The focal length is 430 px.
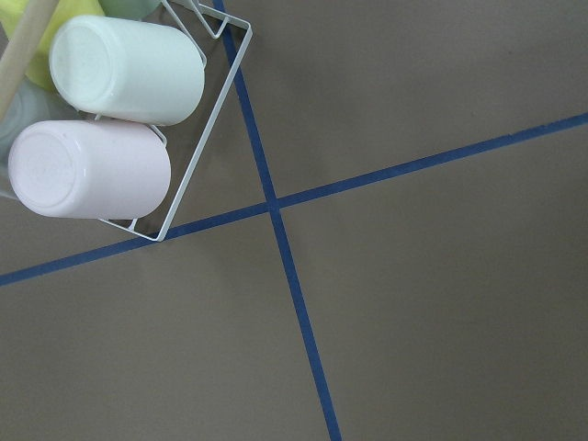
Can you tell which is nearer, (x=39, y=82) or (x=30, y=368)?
(x=39, y=82)

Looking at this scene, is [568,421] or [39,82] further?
[568,421]

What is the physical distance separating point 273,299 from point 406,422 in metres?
0.163

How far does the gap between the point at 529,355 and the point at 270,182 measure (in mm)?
284

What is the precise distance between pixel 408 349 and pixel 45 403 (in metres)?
0.341

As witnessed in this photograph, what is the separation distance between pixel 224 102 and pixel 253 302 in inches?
7.65

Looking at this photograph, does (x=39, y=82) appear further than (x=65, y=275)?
No

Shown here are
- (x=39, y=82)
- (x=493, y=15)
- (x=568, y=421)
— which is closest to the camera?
(x=39, y=82)

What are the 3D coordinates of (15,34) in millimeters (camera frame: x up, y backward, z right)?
(110, -248, -163)

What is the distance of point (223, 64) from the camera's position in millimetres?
417

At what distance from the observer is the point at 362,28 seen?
0.416 m

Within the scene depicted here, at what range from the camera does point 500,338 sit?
1.269ft

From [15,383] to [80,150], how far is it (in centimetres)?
28.2

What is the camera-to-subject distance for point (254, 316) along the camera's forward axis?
0.397 meters

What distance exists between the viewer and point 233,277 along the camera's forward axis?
1.315ft

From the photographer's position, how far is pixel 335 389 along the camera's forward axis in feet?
1.275

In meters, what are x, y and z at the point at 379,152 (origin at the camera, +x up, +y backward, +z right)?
(0.066, -0.405, 0.081)

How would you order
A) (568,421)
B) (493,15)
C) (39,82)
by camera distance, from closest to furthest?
(39,82), (568,421), (493,15)

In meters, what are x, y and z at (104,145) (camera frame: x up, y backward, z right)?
(0.048, -0.265, -0.118)

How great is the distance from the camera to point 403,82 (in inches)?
16.12

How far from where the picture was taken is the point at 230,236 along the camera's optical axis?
40.4 cm

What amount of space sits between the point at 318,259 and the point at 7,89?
0.267 meters

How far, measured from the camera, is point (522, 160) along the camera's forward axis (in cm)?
39.9
